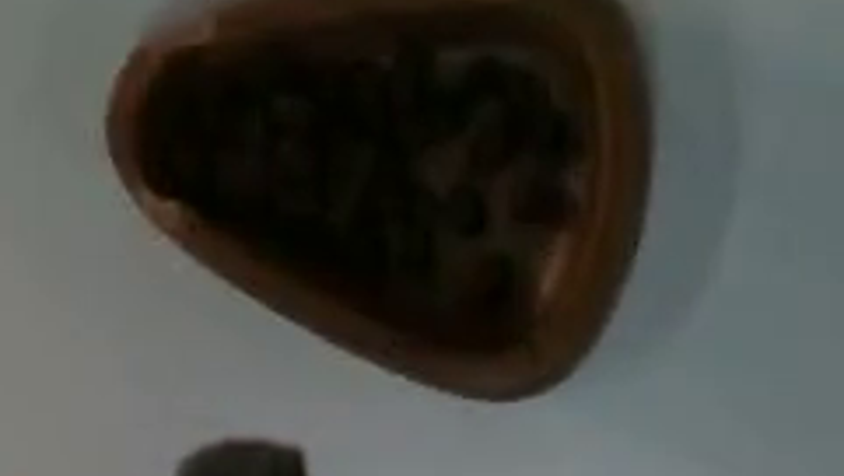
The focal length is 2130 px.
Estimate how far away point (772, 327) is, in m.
0.38
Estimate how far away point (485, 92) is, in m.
0.38
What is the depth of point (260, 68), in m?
0.38
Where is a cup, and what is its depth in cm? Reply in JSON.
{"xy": [390, 162], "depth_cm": 37.6}
